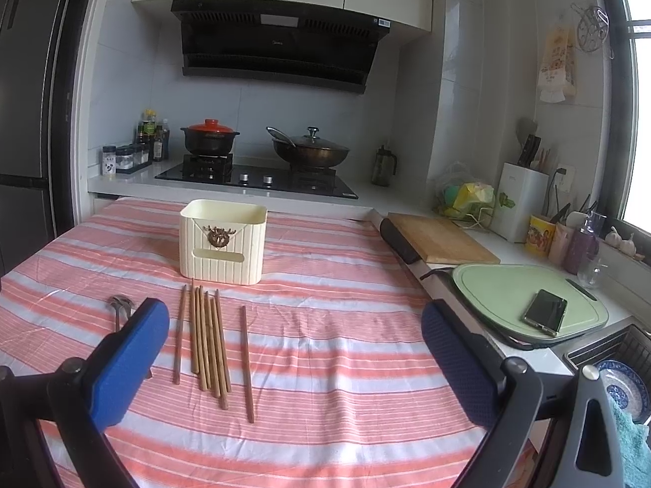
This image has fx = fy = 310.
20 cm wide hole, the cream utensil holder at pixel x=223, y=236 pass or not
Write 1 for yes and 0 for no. 1
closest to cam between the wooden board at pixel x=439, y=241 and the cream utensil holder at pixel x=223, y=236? I'd say the cream utensil holder.
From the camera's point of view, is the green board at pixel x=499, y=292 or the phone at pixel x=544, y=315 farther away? Probably the green board.
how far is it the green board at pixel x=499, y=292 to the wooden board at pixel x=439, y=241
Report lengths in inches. Around 10 in, point to point.
